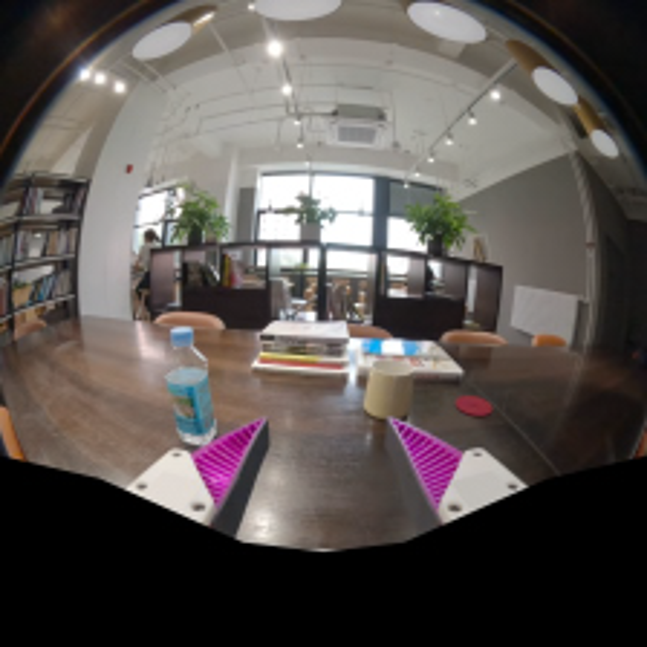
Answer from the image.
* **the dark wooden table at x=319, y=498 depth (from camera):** 0.24 m
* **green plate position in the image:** no green plate visible
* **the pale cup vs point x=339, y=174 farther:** point x=339, y=174
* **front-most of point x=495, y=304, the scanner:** not in the image
